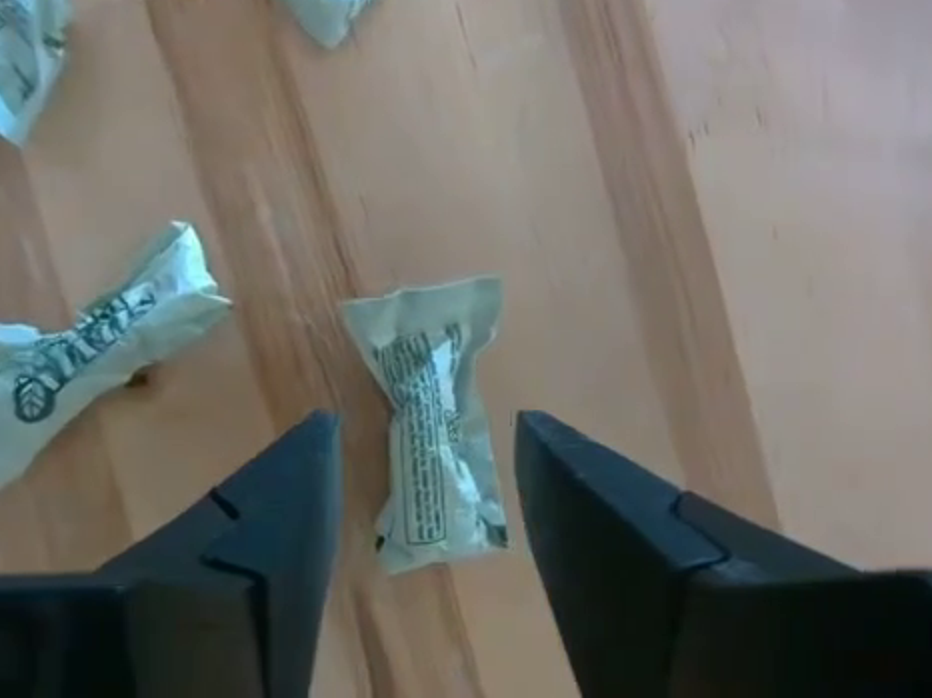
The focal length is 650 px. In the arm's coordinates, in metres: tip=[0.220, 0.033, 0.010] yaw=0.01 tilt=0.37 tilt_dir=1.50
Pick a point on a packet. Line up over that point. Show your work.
Packet: at (421, 329)
Spot straight below the gripper: (434, 434)
Offset right in the picture ≈ -0.003 m
Offset up in the picture ≈ 0.019 m
Picture right, in the arm's axes = (cos(yaw), sin(yaw)) = (cos(0.01), sin(0.01)) = (1.000, 0.010)
Picture up, in the arm's axes = (-sin(yaw), cos(yaw)) = (-0.010, 1.000)
Move = offset right * picture right + offset up * picture up = -0.003 * (1.000, 0.010) + 0.019 * (-0.010, 1.000) = (-0.003, 0.019) m
Target = tip + move = (0.220, 0.033) + (-0.003, 0.019) = (0.217, 0.052) m
Distance to move = sqrt((-0.003)^2 + 0.019^2) = 0.019 m
Lined up before the move (within 0.02 m)? 0.019 < 0.02, so yes
